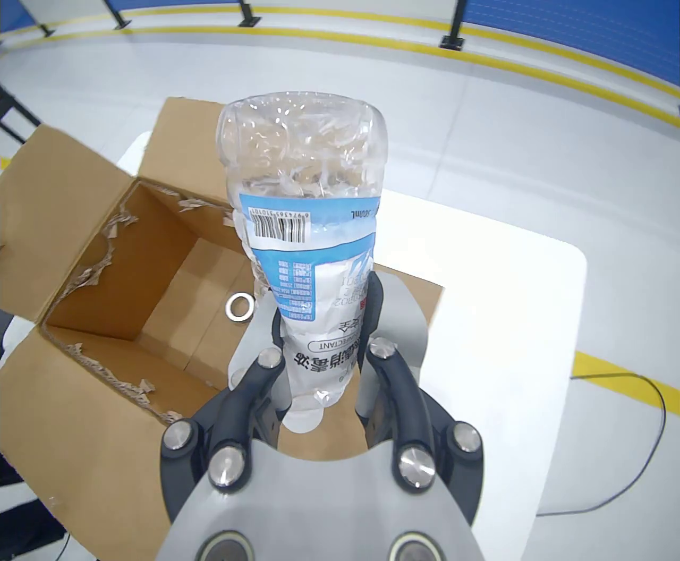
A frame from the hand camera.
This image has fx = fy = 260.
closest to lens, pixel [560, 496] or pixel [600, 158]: Pixel [560, 496]
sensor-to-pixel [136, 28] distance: 199.3 cm
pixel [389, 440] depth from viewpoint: 7.1 cm
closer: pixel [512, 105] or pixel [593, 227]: Pixel [593, 227]
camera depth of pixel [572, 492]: 71.6 cm
